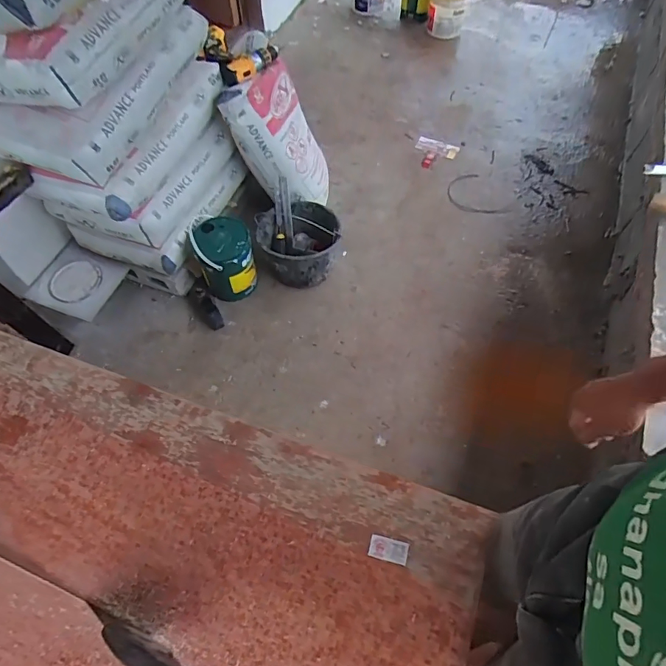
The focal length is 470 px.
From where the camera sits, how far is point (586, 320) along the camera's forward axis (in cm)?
150.4

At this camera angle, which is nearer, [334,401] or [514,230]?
[334,401]

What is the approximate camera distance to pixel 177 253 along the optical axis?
4.610 ft

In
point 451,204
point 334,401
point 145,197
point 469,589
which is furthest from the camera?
point 451,204

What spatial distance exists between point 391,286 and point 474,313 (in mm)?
283

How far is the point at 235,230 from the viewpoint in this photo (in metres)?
1.429

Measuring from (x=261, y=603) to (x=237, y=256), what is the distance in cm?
99.1

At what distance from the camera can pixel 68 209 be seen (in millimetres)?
1268

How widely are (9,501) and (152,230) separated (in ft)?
2.623

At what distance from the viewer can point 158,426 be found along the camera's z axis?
2.498 feet

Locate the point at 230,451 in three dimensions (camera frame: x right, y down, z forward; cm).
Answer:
(-15.8, 18.3, 73.2)

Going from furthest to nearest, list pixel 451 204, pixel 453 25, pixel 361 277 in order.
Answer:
pixel 453 25
pixel 451 204
pixel 361 277

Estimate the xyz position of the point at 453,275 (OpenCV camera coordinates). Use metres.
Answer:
(0.408, -0.193, 1.600)

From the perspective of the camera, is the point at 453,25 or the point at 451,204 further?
the point at 453,25

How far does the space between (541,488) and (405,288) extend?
28.33 inches

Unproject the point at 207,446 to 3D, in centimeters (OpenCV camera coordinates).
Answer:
(-19.6, 17.8, 73.8)

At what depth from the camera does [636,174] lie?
5.758 feet

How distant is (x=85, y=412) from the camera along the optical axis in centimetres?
77.8

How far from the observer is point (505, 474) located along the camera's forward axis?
1.281m

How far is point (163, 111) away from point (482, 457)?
4.108 feet

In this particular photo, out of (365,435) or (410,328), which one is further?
(410,328)

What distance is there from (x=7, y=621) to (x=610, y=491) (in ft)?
2.447

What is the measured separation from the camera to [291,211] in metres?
1.554
